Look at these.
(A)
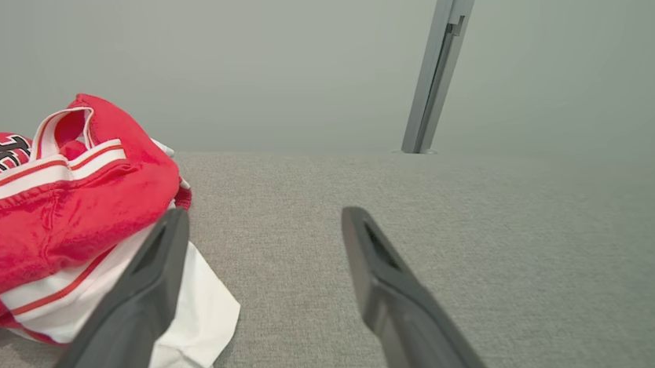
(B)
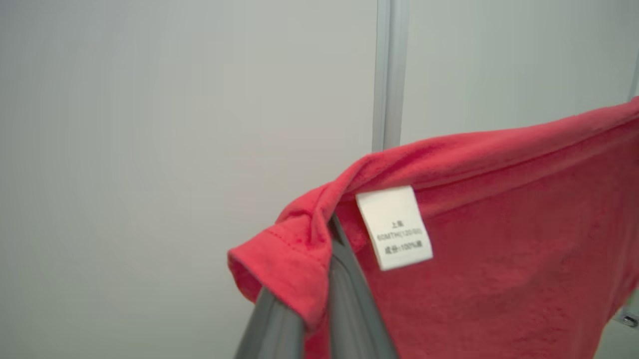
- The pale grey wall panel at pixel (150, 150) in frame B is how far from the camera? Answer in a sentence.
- The camera sees the pale grey wall panel at pixel (150, 150) in frame B at a depth of 35.1cm.
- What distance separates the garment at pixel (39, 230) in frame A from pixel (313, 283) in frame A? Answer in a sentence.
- Taking depth into account, the garment at pixel (39, 230) in frame A and pixel (313, 283) in frame A are 17.2cm apart.
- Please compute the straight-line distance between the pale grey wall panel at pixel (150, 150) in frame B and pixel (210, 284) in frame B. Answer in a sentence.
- The distance of the pale grey wall panel at pixel (150, 150) in frame B from pixel (210, 284) in frame B is about 24.7cm.
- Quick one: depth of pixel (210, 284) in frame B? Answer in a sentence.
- The estimated depth of pixel (210, 284) in frame B from the camera is 43.2cm.
